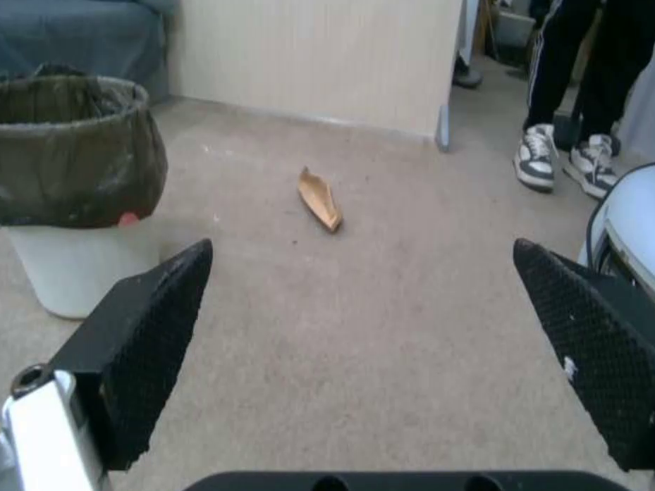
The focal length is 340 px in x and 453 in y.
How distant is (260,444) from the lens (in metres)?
0.452

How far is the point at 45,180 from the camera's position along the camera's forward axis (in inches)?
19.01

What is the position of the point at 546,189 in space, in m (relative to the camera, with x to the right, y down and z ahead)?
(0.748, -0.142, 1.168)

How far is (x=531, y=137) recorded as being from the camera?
49.51 inches

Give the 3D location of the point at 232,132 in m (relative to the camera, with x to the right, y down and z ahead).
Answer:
(-0.373, -0.331, 1.359)

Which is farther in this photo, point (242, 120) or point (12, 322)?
point (242, 120)

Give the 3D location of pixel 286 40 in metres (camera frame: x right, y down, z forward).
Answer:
(-0.177, -0.661, 1.490)

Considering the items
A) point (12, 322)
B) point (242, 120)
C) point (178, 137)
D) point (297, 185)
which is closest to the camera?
point (12, 322)

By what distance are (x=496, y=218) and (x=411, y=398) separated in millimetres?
637

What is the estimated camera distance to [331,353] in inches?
22.63

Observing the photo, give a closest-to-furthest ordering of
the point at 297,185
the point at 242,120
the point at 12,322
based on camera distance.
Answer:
the point at 12,322, the point at 297,185, the point at 242,120

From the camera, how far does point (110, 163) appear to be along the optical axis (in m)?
0.512

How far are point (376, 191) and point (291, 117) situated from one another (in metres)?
0.673

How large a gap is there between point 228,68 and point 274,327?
127.0 centimetres

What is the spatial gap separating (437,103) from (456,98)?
27.42 inches

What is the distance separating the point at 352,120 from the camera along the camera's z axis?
1573 mm

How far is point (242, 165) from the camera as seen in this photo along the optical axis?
114.0 cm

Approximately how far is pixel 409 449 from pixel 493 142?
4.481ft

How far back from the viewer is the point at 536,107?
124.6cm

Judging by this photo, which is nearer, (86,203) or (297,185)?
(86,203)

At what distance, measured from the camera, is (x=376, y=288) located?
719 mm

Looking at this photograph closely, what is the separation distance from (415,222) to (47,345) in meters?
0.812

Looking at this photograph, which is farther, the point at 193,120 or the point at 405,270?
the point at 193,120
